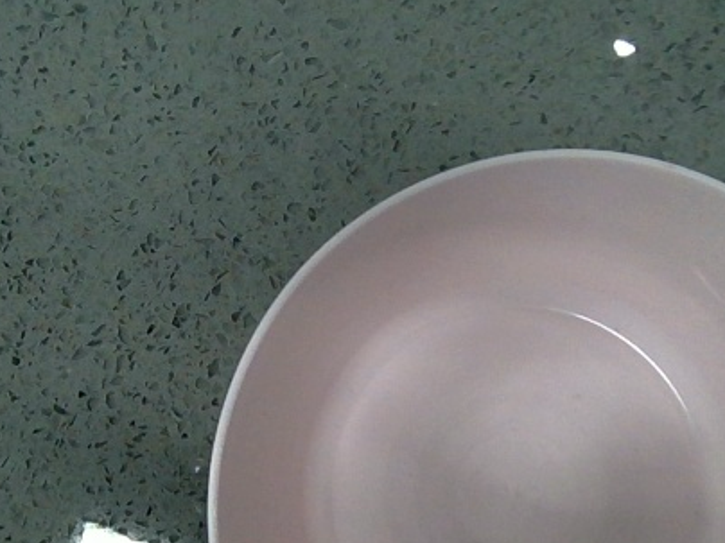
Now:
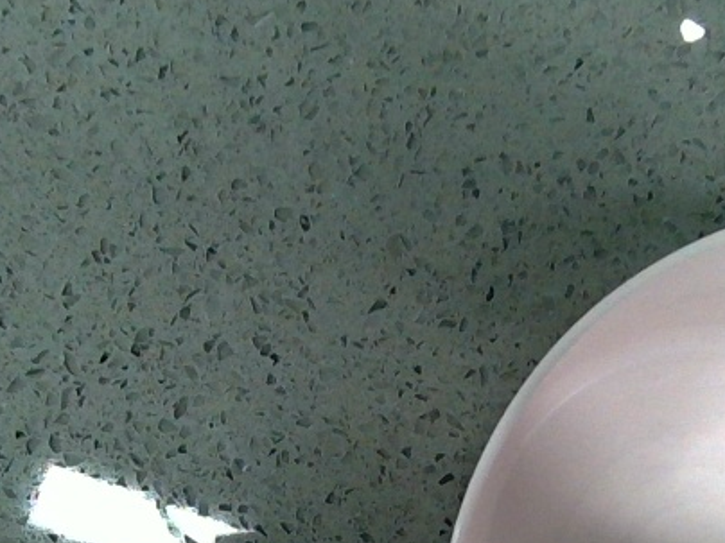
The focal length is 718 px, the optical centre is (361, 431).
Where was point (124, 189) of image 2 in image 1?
[166, 194]
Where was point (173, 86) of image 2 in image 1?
[204, 113]
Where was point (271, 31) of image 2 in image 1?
[282, 66]
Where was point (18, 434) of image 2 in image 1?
[81, 394]
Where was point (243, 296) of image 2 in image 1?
[263, 275]
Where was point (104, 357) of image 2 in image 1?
[151, 328]
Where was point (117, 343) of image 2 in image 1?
[161, 316]
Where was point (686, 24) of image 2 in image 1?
[619, 43]
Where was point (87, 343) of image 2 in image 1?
[136, 317]
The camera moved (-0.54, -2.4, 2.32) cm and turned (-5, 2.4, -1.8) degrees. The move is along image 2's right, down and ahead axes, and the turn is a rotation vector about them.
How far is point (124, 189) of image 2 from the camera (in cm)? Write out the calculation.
Same point in image 1: (166, 194)
Lens distortion: small
With the camera's turn undone = (166, 194) rotated by (5, -2.4, 1.8) degrees = (135, 112)
Parallax in y = 112 - 189 = -77 px
Pixels from centre = 112 - 431 = -319 px
Depth = (focal length * move down - pixels from centre * move ahead) / parallax = (718 * (-2.4) - (-319) * 2.32) / (-77) = (-1723.2 - (-740.08)) / (-77) = -983.12 / (-77) = 12.8 cm
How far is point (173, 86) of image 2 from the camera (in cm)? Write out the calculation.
Same point in image 1: (204, 113)
Lens distortion: small
With the camera's turn undone = (204, 113) rotated by (5, -2.4, 1.8) degrees = (176, 25)
Parallax in y = 25 - 86 = -61 px
Pixels from centre = 25 - 431 = -406 px
Depth = (focal length * move down - pixels from centre * move ahead) / parallax = (718 * (-2.4) - (-406) * 2.32) / (-61) = (-1723.2 - (-941.92)) / (-61) = -781.28 / (-61) = 12.8 cm
